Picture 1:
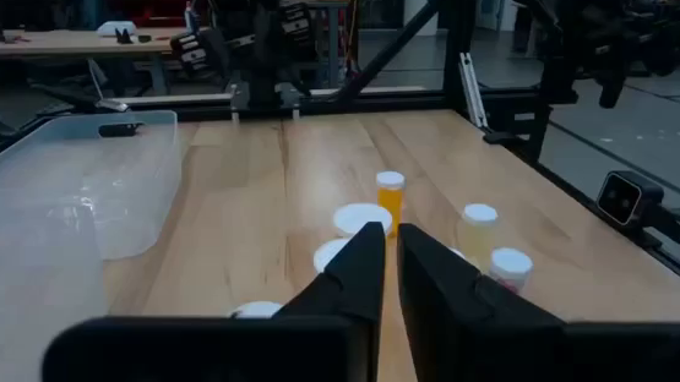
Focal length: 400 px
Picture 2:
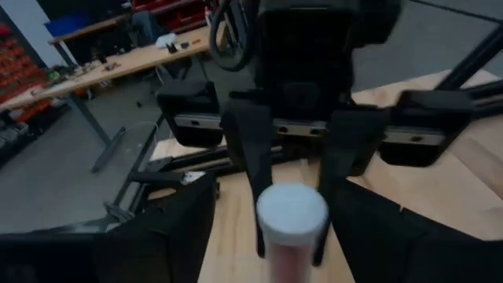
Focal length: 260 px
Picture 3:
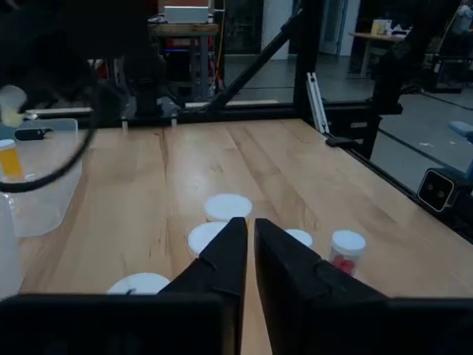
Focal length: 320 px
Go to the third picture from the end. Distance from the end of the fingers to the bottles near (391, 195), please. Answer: 25.6 centimeters.
